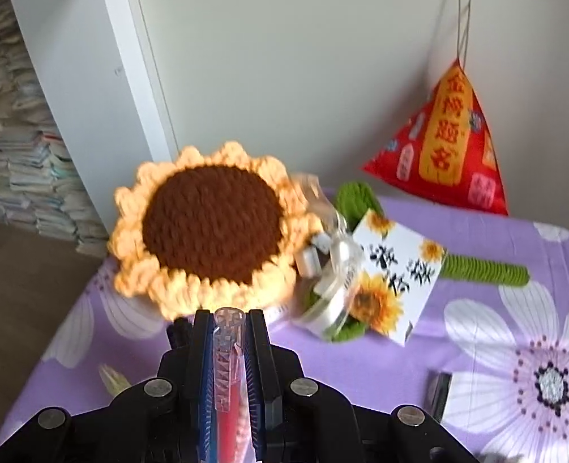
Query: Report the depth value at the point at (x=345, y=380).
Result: 25.9cm
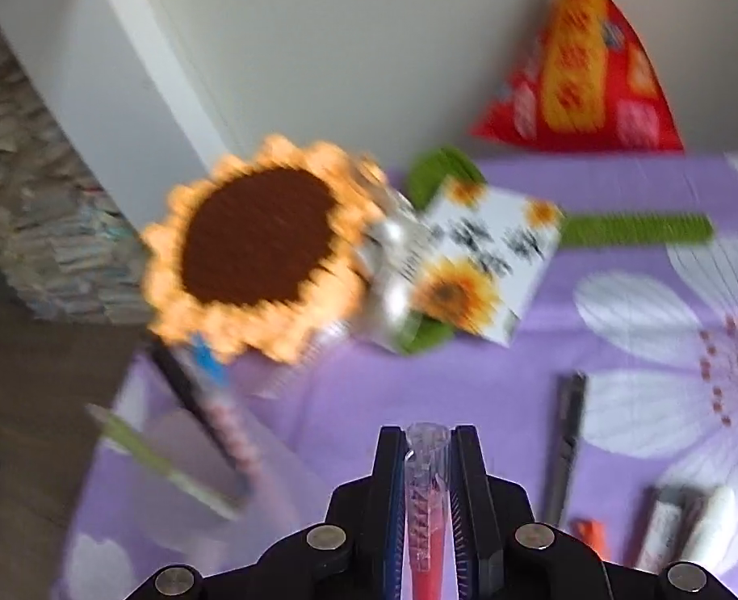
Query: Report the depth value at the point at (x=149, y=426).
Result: 35.2cm
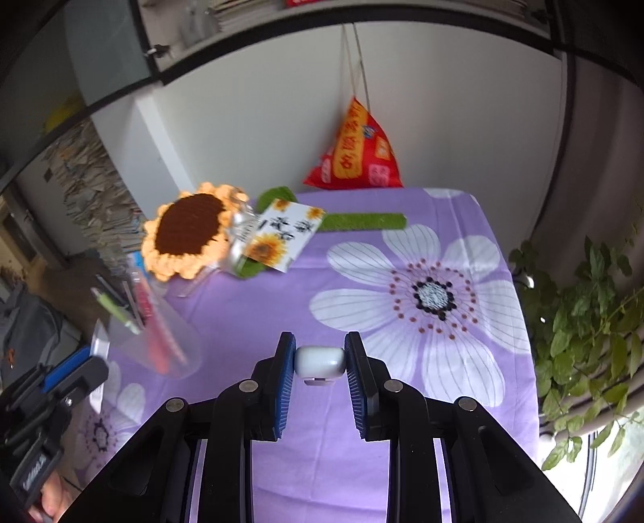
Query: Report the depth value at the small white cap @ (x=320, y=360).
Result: 10.7cm
